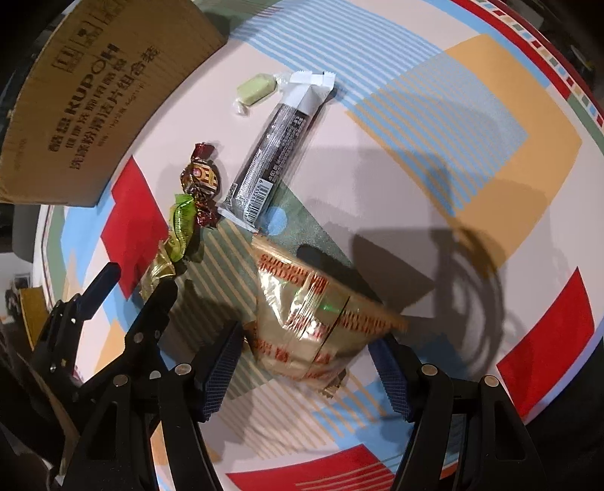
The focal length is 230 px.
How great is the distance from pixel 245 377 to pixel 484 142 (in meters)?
0.215

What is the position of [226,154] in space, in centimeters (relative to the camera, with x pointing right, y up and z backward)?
(-5.1, 6.9, -13.4)

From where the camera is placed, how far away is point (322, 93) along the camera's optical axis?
106mm

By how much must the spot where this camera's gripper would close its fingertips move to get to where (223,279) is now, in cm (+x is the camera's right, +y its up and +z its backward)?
(-5.2, 2.4, -1.0)

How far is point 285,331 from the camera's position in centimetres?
8.7

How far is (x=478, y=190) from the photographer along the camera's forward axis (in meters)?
0.099

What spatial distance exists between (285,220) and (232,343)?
7.0 centimetres

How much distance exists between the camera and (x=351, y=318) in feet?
0.283

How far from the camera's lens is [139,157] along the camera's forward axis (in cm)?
15.7

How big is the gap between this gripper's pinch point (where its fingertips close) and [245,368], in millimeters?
56

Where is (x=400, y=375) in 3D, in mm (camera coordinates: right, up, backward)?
(35, -43, -74)

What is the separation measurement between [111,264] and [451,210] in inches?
9.43

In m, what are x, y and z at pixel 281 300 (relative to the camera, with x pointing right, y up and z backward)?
(-0.009, -0.015, -0.087)

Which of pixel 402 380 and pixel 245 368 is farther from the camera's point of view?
pixel 245 368

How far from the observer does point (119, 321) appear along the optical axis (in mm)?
178

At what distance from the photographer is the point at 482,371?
0.101m

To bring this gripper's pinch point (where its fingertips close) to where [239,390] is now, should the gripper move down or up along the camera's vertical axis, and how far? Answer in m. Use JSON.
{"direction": "down", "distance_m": 0.057}

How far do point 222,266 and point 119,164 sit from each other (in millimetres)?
174

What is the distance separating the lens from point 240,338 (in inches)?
4.42

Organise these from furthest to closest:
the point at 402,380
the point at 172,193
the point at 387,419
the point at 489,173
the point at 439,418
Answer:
the point at 172,193, the point at 387,419, the point at 489,173, the point at 402,380, the point at 439,418

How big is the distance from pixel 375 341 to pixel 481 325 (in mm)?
69

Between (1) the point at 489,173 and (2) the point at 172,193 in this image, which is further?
(2) the point at 172,193

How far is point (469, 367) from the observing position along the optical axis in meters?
0.104

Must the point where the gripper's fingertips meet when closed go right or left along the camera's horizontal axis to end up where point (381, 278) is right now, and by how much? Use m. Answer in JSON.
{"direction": "right", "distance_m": 0.038}

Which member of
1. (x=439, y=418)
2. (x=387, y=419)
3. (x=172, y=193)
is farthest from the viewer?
(x=172, y=193)

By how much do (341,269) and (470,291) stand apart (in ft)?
0.244

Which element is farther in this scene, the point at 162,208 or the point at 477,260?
the point at 162,208
